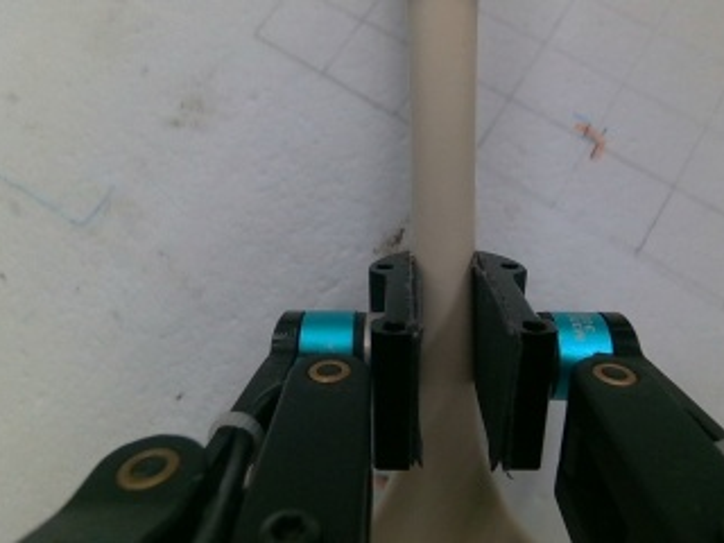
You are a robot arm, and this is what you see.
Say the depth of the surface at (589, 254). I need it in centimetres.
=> 11.8 cm
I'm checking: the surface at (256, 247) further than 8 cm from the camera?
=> yes
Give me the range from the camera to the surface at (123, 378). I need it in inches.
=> 4.9 in
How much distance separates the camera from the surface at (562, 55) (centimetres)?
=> 13.0 cm
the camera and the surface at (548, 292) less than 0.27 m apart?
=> yes
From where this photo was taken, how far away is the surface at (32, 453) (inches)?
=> 4.8 in
